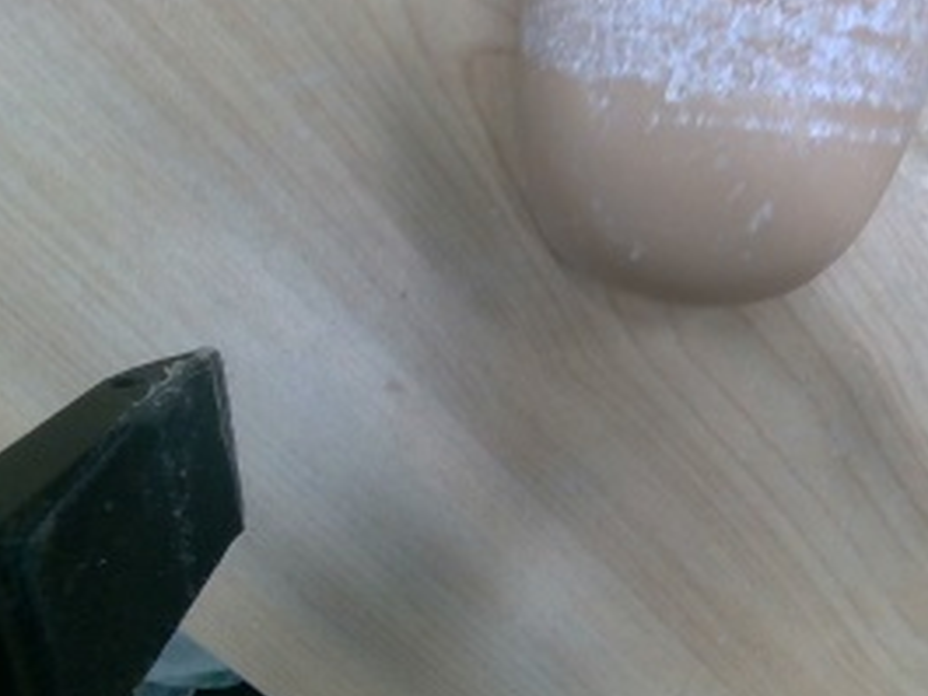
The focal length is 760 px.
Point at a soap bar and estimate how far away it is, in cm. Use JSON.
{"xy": [740, 99], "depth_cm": 8.1}
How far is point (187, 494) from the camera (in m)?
0.07
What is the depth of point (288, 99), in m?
0.12
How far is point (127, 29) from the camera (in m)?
0.12
